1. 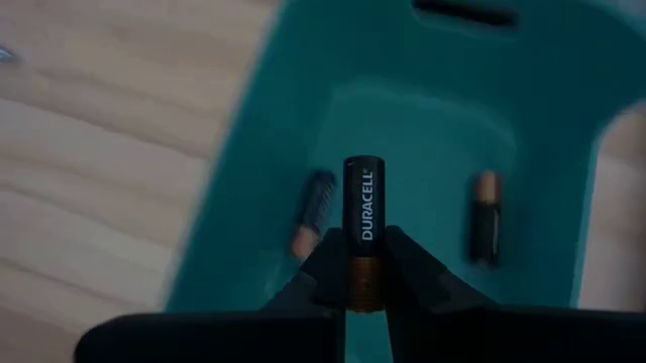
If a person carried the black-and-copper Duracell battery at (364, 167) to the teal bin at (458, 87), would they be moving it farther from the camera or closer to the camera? Farther.
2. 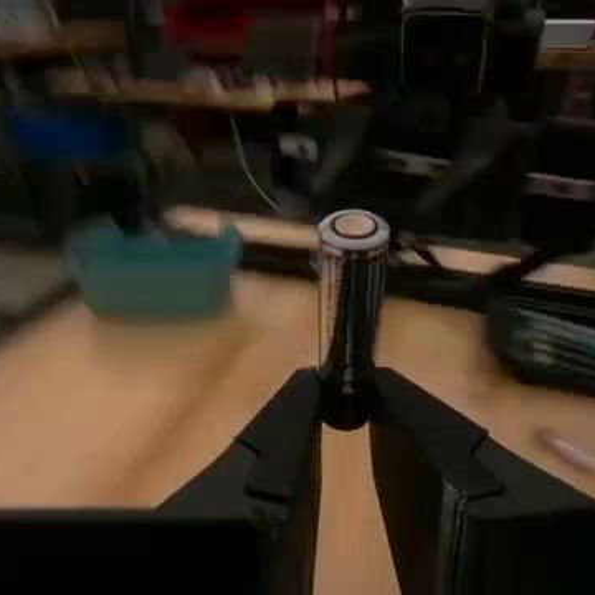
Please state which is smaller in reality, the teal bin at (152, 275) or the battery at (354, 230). The battery.
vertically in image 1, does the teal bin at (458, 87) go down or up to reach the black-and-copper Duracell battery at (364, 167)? Down.
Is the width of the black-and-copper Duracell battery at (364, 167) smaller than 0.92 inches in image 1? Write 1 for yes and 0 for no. 1
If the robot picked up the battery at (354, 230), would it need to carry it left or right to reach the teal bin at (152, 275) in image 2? Left.
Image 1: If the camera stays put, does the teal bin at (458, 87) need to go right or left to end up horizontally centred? Left.
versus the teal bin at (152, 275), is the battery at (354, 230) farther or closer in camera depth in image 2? Closer.
